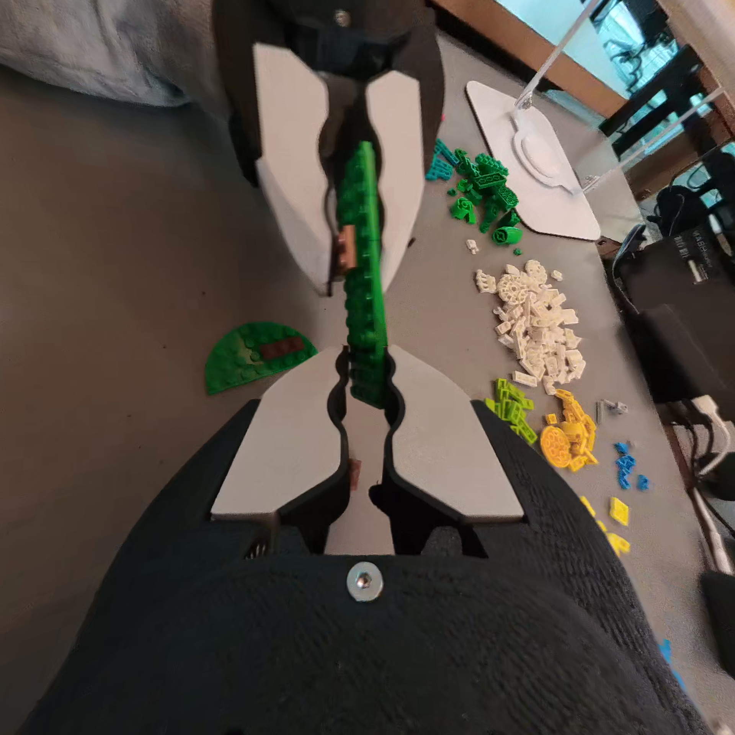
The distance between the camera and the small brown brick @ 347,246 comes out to 121 millimeters.
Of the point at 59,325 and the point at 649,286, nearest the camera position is the point at 59,325.
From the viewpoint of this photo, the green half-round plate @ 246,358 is 169 millimeters away.
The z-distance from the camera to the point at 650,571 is 252 millimeters.
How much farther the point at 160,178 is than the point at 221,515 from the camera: 120 millimeters.
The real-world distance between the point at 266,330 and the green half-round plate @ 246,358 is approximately 20 millimeters.
